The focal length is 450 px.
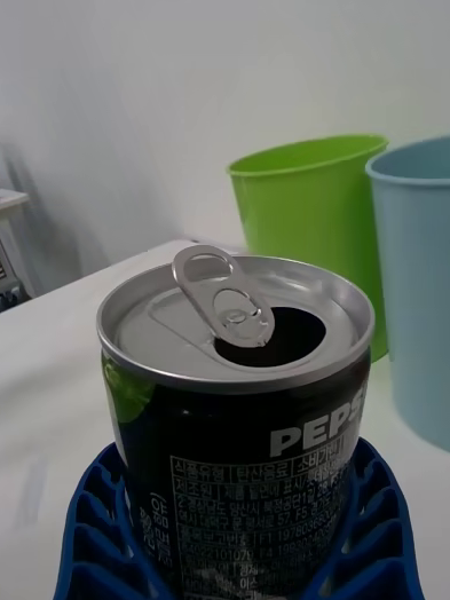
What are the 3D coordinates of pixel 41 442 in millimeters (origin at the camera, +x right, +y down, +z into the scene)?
(-195, 152, 483)

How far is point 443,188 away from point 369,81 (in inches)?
12.83

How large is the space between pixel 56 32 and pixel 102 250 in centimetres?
65.3

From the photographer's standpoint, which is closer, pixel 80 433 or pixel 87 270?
pixel 80 433

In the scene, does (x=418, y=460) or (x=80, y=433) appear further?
(x=80, y=433)

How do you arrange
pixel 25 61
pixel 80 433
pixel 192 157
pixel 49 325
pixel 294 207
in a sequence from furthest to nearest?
pixel 25 61 → pixel 192 157 → pixel 49 325 → pixel 80 433 → pixel 294 207

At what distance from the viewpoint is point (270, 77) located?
2.092ft

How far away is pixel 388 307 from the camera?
0.36m

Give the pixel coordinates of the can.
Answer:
(241, 403)

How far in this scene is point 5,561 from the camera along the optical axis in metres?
0.36

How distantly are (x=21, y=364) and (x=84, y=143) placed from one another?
81.6 centimetres

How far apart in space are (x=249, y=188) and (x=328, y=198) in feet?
0.25

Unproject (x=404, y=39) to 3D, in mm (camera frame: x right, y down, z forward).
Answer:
(193, -281, 470)

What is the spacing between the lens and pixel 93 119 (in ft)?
3.80

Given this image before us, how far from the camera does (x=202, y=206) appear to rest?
936mm

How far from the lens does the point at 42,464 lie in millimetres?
452

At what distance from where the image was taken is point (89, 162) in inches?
50.89

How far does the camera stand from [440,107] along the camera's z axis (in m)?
0.47
